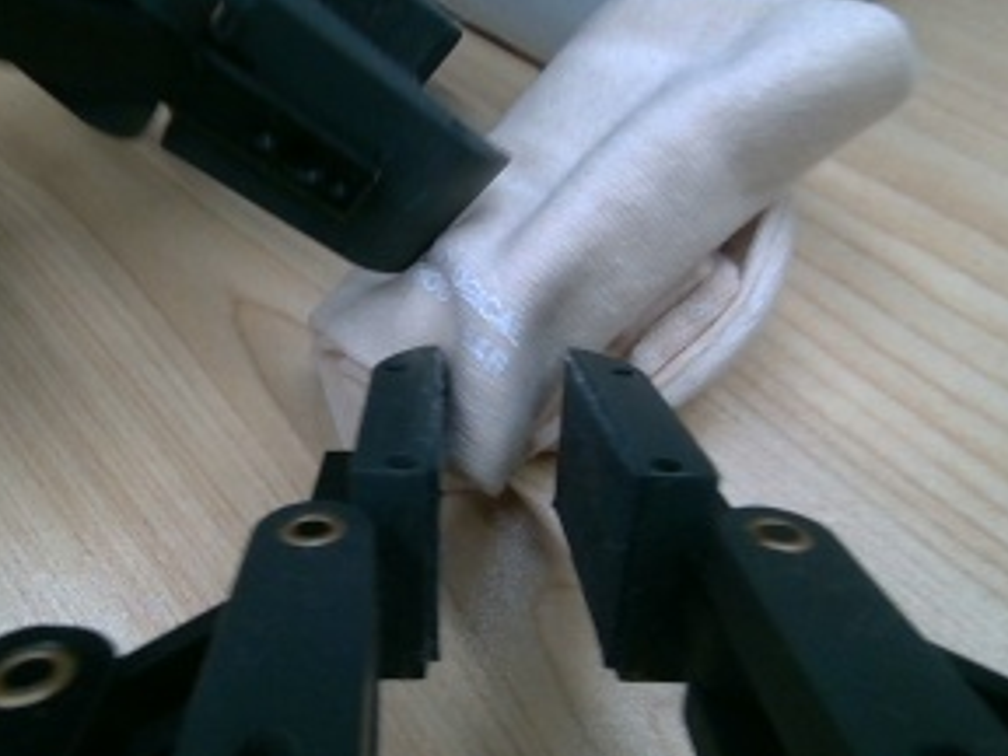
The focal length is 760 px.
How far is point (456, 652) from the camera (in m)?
0.106
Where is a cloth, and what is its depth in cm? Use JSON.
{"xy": [617, 250], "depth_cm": 9.0}
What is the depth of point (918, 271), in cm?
13.9
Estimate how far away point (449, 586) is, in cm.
11.1
